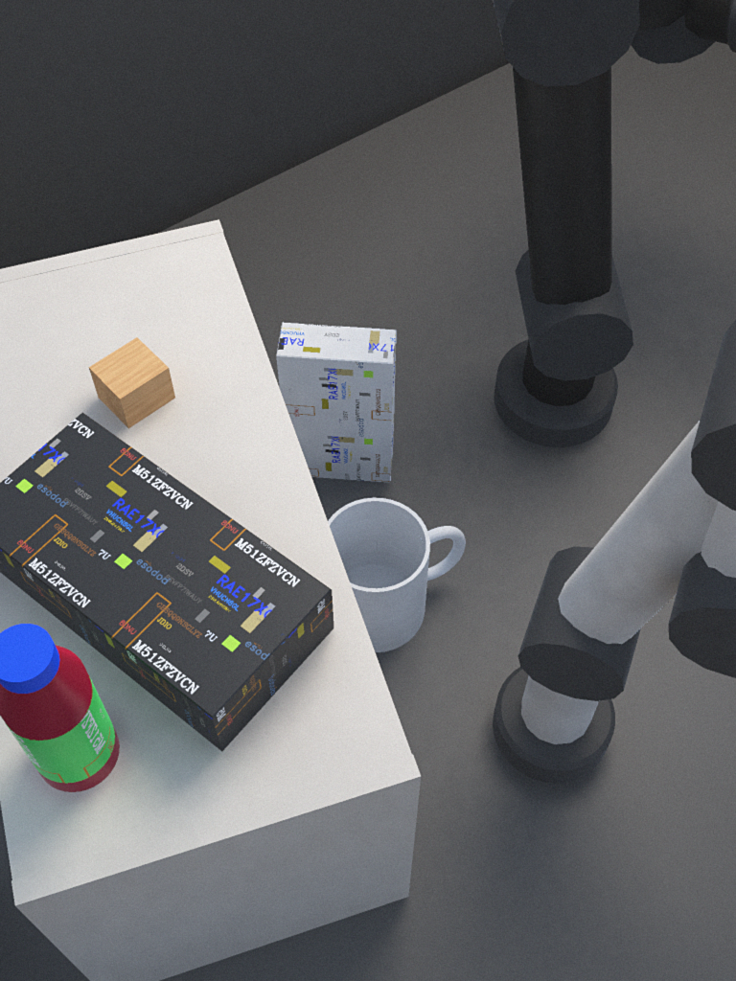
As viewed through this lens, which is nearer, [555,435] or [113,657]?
[113,657]

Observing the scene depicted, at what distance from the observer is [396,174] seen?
1.273m

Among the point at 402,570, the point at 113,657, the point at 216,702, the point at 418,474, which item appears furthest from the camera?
the point at 418,474

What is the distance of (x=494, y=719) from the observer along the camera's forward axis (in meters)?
0.901

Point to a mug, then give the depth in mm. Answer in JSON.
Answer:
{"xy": [386, 559], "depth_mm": 989}

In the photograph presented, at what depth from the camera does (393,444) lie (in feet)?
3.519

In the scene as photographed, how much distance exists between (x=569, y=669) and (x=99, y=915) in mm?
320

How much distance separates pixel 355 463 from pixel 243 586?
391mm

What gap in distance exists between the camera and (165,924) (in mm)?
713

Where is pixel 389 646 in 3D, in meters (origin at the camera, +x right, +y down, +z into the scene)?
(0.018, 0.127, 0.951)

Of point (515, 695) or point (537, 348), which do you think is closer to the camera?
point (515, 695)

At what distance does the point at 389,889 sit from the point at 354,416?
37.6cm

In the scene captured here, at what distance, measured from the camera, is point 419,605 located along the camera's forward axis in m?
0.930

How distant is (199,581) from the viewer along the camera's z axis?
0.651m

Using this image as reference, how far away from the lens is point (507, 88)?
1.354 meters

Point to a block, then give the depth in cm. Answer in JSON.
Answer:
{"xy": [132, 382], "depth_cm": 75.1}

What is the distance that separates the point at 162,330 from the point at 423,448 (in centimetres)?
32.8

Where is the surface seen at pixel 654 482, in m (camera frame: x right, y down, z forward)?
(0.152, -0.004, 0.620)

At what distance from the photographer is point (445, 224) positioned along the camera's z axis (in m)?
1.231
